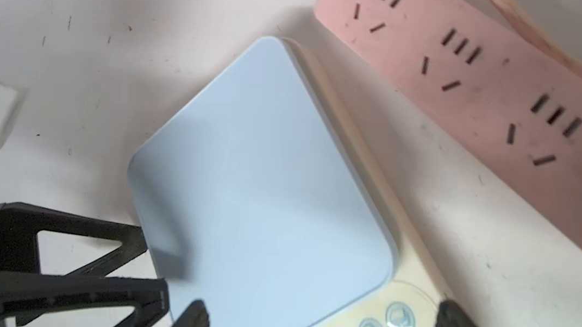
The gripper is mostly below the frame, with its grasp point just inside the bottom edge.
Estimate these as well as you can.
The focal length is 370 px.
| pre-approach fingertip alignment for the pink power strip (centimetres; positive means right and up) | [7.7, 2.4] |
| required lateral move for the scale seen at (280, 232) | left |
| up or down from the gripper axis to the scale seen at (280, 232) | down |
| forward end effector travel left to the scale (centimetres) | 6.8 |
